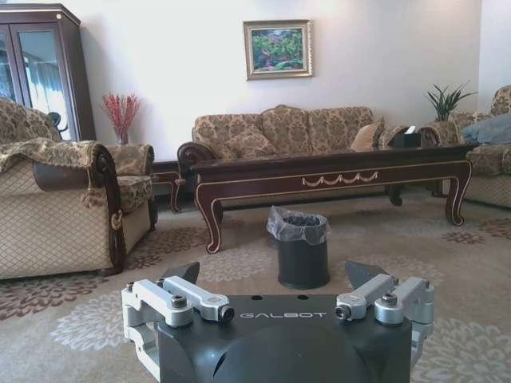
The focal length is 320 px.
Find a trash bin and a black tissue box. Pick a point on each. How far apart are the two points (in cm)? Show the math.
Trash bin: pixel (299, 231), depth ≈ 126.0 cm
Black tissue box: pixel (403, 140), depth ≈ 201.7 cm
Difference in the image plane ≈ 92.3 cm
Depth difference = 201.7 - 126.0 = 75.7 cm
Total distance = √(difference in the image plane² + depth difference²) = √(92.3² + 75.7²) = 119.4 cm
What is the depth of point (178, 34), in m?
3.56
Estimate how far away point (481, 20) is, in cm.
388.8
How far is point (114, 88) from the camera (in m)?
3.57
